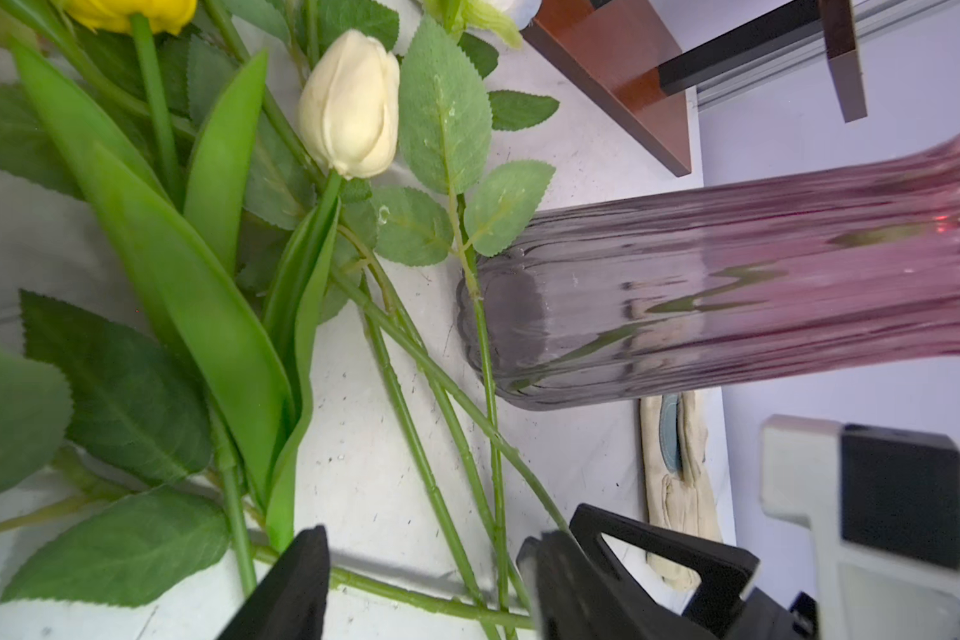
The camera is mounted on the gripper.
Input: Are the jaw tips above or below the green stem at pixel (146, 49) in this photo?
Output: Below.
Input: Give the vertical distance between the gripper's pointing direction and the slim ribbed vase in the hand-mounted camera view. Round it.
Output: Up: 4 cm.
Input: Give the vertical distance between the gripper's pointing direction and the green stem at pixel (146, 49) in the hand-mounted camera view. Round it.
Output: Up: 10 cm.
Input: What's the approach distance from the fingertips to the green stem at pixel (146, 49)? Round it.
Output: 8 cm.
